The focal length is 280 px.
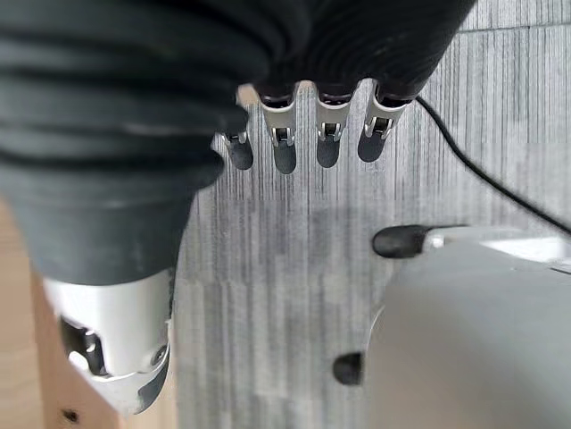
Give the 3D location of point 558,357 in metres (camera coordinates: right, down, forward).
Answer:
(0.128, 0.057, 0.122)

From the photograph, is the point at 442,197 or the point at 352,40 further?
the point at 442,197

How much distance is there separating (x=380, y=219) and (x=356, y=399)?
1.272ft

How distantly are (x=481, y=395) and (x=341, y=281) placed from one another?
47.6 centimetres

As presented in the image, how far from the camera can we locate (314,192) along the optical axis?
0.604m

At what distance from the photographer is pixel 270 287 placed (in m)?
0.638

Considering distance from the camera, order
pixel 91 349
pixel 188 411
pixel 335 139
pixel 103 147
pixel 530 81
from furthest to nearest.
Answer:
pixel 188 411 → pixel 530 81 → pixel 335 139 → pixel 91 349 → pixel 103 147

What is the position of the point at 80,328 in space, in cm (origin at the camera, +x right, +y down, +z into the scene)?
(-4.3, 2.2, 6.4)

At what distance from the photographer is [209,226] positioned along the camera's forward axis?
66.7cm

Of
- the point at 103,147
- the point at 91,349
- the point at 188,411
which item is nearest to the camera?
the point at 103,147

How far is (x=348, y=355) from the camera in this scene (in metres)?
0.605

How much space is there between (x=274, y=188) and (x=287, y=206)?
0.169ft

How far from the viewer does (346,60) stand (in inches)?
2.95

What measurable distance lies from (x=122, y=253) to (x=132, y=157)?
0.019 m

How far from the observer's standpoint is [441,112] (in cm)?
54.1

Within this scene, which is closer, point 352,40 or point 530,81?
point 352,40

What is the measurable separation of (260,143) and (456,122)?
38.6 cm

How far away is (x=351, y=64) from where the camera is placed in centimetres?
7.6

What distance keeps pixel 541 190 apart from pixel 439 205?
0.561 ft

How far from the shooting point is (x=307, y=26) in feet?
0.200

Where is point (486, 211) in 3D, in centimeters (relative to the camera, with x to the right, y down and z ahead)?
(40.8, -3.3, 53.2)

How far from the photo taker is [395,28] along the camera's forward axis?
64 mm
